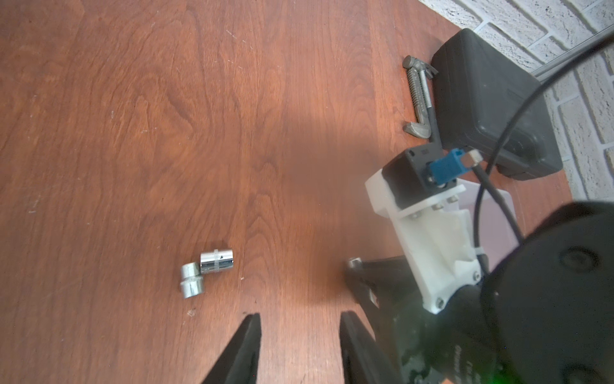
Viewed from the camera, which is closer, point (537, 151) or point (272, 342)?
point (272, 342)

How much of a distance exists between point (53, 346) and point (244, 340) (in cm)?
16.4

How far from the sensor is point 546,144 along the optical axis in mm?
360

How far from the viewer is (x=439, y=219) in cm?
14.5

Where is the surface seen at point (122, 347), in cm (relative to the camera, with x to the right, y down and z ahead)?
(-12.8, 10.0, 15.2)

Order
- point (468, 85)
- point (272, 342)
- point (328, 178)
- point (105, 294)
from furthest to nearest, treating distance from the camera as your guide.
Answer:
1. point (468, 85)
2. point (328, 178)
3. point (272, 342)
4. point (105, 294)

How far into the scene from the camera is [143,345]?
15.6cm

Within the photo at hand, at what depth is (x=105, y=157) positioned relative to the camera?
17.3cm

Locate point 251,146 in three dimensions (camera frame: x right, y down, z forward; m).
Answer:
(-0.054, -0.049, 0.225)

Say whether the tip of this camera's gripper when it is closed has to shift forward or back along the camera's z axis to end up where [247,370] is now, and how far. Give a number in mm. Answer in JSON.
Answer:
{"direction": "back", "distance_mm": 24}

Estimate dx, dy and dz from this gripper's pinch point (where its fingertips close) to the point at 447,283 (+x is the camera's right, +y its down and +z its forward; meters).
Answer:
(0.093, 0.002, 0.042)

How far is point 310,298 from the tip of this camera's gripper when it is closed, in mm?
126

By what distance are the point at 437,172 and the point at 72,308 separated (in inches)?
10.33

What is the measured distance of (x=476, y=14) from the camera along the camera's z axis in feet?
1.627

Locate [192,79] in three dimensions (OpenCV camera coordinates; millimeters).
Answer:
(-111, -110, 216)

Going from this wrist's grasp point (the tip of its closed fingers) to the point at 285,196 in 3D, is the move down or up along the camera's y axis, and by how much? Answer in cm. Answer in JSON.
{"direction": "up", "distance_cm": 5.0}

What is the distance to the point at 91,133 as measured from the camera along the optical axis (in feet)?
0.568

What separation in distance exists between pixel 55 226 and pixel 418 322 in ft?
0.856

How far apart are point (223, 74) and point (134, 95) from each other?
86 mm

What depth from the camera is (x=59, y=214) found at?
15.4 centimetres

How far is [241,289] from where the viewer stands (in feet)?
0.623

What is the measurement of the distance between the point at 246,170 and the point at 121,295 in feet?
0.439

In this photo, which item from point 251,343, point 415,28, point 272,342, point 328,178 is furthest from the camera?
point 415,28

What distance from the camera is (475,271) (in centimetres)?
13.9

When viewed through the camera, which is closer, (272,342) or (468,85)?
(272,342)

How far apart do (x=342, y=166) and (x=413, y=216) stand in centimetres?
12.9

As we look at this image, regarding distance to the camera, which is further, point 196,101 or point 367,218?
point 367,218
